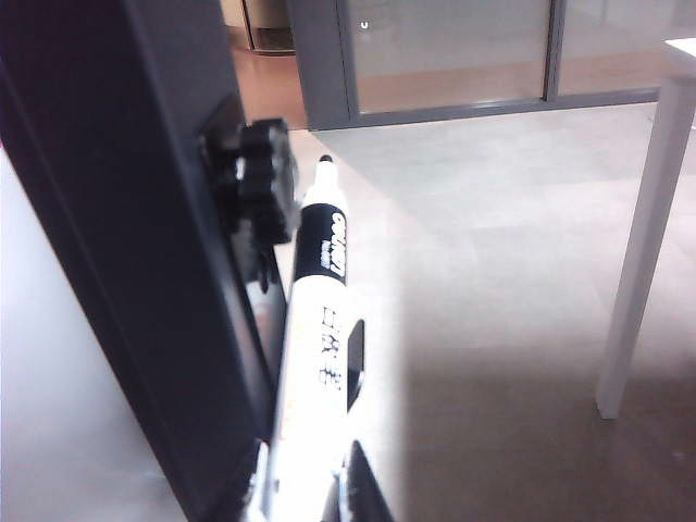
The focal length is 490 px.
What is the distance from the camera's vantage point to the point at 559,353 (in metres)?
1.29

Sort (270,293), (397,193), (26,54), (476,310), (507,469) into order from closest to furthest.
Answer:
(26,54) < (270,293) < (507,469) < (476,310) < (397,193)

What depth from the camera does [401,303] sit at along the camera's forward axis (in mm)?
1529

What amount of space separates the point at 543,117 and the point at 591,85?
325 mm

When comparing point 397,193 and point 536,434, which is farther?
point 397,193

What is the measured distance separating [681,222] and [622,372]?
97.2cm

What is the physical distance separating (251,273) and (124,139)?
1.38 inches

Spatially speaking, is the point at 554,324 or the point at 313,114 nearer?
the point at 554,324

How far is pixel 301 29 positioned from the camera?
2644 mm

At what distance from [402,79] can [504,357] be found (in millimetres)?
1966

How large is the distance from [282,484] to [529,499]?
1058 mm

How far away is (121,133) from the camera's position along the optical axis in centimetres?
7.1

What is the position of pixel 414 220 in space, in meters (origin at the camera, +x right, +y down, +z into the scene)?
(0.241, -0.156, 1.964)

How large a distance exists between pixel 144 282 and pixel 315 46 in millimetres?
2854

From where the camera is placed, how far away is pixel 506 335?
1.37 metres

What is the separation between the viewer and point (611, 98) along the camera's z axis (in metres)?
2.82

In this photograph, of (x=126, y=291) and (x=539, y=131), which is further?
(x=539, y=131)

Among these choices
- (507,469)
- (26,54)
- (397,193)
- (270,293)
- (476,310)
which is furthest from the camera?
(397,193)

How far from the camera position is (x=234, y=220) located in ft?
0.28

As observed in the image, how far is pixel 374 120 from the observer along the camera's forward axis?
2915 mm

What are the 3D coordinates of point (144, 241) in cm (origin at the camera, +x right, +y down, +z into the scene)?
(-3.4, -0.3, 8.0)

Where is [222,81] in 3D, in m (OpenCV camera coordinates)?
(-0.024, -0.033, 0.091)

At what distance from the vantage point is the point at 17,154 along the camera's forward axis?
7.3cm
